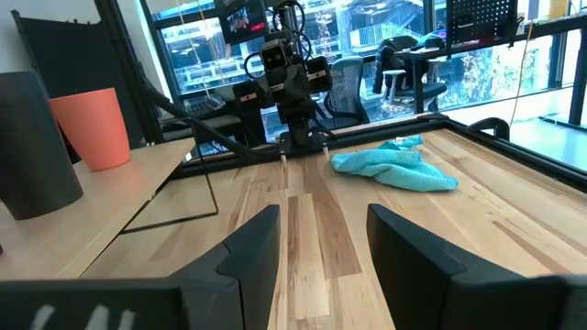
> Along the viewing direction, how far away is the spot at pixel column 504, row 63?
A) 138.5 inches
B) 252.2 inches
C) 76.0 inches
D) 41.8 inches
A
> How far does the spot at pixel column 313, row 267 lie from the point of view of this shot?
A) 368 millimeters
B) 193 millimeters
A
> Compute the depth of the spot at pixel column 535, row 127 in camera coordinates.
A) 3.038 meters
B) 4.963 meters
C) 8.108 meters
A
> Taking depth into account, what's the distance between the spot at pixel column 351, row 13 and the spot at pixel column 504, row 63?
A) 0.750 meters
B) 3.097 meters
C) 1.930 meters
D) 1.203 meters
C
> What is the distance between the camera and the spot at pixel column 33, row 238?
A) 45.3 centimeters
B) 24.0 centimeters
B
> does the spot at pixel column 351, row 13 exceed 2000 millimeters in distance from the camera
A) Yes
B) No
A
